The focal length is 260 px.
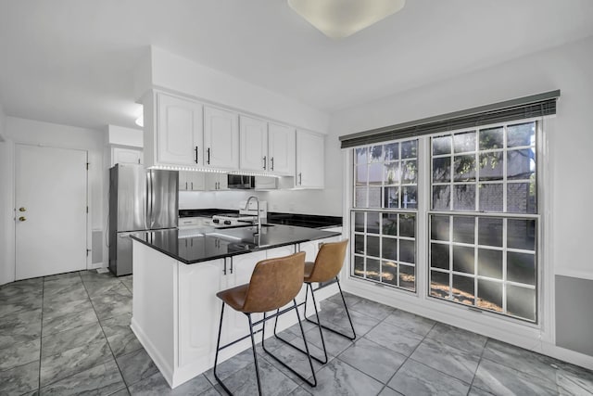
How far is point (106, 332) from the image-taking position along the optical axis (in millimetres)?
2436

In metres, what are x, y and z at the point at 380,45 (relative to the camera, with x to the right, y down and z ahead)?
(0.67, -1.21, 2.07)

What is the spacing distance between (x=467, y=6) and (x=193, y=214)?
17.6 feet

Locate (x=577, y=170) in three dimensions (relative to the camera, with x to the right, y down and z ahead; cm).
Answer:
(216, -21, 200)

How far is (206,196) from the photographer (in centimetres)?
576

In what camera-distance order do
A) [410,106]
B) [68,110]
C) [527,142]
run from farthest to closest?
1. [68,110]
2. [410,106]
3. [527,142]

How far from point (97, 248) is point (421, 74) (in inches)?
218

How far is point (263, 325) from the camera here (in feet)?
7.00

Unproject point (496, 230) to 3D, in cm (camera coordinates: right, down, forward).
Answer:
(188, 31, 244)

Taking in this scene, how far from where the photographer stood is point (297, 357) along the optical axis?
2.07 m

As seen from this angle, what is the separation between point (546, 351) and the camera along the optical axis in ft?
6.96

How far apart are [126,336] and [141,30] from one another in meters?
2.55

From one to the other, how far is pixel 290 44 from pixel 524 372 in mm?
3038

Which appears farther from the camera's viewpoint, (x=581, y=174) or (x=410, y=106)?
(x=410, y=106)

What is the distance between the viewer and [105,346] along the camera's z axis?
7.25ft

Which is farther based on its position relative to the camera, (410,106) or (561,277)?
(410,106)

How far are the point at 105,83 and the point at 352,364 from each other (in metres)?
3.52

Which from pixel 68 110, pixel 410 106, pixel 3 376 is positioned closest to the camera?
pixel 3 376

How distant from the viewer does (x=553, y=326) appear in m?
2.10

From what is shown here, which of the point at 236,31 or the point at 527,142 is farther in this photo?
the point at 527,142

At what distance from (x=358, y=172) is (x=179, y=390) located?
2.93m

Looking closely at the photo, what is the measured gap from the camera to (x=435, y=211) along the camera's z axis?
2.80 meters

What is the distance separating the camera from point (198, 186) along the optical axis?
3.72m
